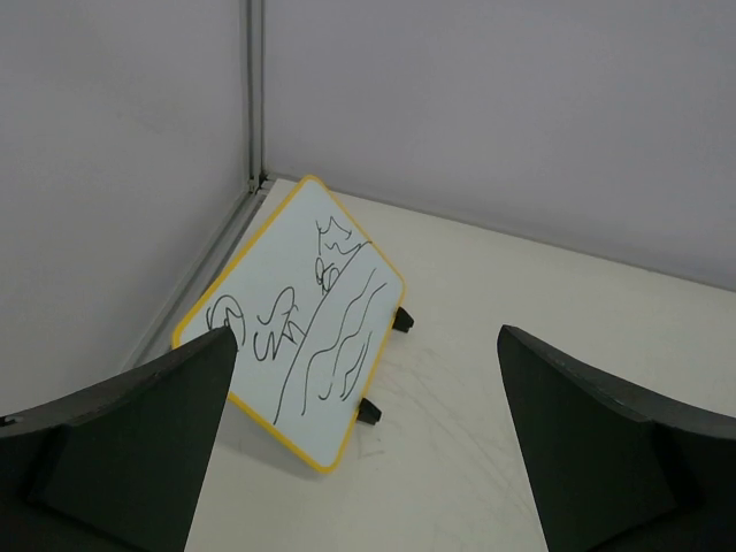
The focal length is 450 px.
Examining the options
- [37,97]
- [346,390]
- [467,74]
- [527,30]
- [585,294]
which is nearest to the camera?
[37,97]

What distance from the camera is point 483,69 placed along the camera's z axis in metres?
0.655

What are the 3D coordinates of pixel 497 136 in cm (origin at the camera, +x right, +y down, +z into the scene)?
(20.2, -23.5, 71.8)

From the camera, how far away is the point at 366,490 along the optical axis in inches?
18.31

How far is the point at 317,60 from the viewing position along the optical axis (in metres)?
0.696

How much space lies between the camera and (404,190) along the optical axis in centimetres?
82.0

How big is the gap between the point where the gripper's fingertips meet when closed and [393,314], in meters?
0.457

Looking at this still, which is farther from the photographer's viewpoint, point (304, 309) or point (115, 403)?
point (304, 309)

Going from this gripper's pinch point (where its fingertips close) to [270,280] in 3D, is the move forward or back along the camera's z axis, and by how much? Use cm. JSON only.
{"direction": "forward", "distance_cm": 32.5}

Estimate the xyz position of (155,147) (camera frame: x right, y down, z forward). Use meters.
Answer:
(-0.245, -0.154, 0.510)

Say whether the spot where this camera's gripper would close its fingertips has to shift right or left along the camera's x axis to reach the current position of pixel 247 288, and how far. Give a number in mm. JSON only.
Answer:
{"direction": "left", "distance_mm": 121}

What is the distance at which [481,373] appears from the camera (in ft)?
1.926

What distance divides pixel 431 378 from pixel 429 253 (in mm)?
232

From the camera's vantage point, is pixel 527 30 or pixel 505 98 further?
pixel 505 98

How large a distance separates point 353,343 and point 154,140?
1.064 feet

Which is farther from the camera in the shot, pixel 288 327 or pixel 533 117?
pixel 533 117

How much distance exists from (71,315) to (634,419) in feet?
1.623

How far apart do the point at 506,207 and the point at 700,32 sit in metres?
0.347

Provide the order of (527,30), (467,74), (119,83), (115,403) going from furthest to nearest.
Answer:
(467,74), (527,30), (119,83), (115,403)

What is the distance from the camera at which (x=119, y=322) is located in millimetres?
527

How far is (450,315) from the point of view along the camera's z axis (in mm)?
644

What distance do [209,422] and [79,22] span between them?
1.263 feet

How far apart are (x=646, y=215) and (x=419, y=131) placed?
41.4cm

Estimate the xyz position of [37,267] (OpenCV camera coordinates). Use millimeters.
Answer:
(-280, -13, 375)

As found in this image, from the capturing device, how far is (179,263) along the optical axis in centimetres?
65.0

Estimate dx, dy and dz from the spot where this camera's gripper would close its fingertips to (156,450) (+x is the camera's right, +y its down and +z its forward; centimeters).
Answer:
(-4.4, 1.9, -5.3)

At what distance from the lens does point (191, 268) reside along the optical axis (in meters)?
0.680
